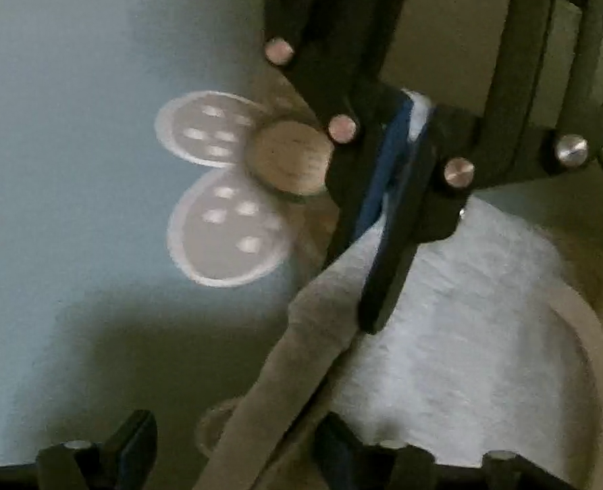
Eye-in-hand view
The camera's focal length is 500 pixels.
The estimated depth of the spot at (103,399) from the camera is sixteen centimetres.
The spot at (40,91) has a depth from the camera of twenty-three centimetres.
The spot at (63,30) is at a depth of twenty-five centimetres.
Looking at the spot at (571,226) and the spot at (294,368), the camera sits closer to the spot at (294,368).
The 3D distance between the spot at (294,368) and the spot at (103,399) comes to seven centimetres.
